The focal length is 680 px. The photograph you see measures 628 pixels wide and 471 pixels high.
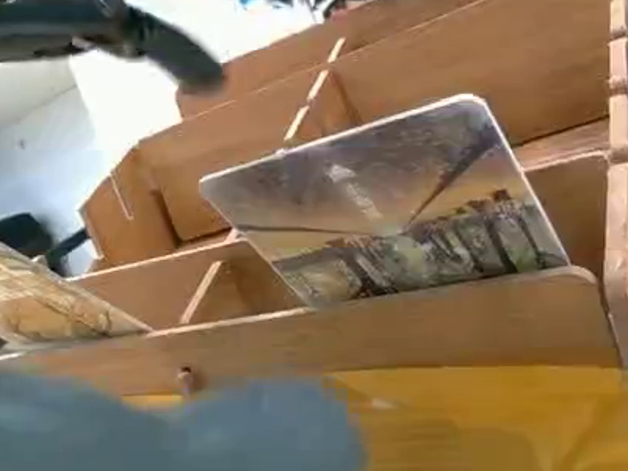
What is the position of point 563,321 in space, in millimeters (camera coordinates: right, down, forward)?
(40, 14, 108)

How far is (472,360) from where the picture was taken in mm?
119

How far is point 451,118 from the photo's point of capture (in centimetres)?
9.2

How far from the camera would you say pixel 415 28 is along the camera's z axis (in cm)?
22.4

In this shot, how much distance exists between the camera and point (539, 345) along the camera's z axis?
112 mm

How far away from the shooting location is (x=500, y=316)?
11.3 cm

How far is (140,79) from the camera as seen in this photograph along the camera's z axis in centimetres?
49.8

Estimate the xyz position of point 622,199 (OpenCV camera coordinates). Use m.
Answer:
(0.050, -0.006, 0.111)

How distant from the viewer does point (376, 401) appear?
0.427 feet

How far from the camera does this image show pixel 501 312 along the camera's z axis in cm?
11.3

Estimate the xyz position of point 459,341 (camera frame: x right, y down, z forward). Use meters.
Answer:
(0.025, 0.018, 0.119)

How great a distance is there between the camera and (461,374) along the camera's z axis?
0.392 ft
